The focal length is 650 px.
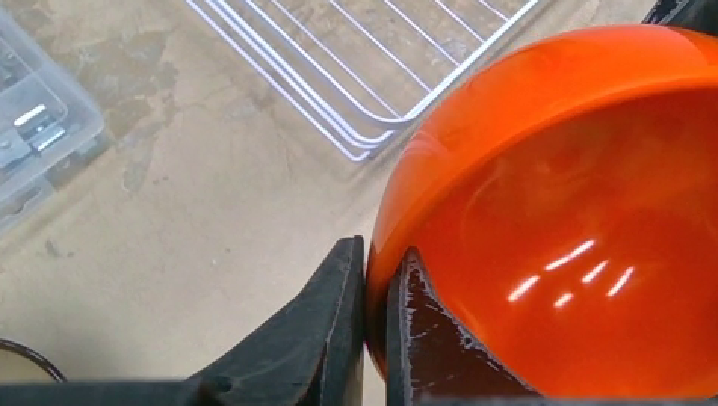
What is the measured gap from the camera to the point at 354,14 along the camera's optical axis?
1.564 feet

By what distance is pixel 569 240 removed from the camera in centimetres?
17.8

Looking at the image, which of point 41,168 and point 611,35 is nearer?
point 611,35

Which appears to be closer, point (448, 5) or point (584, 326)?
point (584, 326)

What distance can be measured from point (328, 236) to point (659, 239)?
26.9 cm

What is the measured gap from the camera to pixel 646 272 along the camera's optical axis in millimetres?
175

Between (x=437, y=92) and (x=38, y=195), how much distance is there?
0.866 feet

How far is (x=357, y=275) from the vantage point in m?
0.123

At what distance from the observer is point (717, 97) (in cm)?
14.1

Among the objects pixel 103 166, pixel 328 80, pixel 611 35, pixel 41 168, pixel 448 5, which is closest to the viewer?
pixel 611 35

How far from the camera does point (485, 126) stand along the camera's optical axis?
0.367 ft

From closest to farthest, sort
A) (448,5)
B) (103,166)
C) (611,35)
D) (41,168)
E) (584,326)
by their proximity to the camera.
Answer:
(611,35) < (584,326) < (41,168) < (103,166) < (448,5)

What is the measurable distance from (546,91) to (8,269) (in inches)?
14.45

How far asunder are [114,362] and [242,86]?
0.616 ft

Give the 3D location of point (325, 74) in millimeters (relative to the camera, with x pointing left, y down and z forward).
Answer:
(22, -90, 455)

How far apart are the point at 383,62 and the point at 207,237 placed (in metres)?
0.174

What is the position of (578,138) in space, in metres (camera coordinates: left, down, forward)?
(-0.056, -0.017, 0.163)

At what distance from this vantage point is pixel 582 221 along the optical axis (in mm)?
176

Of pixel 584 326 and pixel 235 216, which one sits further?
pixel 235 216

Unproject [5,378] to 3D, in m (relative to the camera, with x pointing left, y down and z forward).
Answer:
(0.168, 0.083, 0.332)

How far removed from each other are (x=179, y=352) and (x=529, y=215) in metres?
0.272

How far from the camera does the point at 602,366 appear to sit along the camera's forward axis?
0.176 meters

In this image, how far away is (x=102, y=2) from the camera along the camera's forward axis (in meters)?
0.451
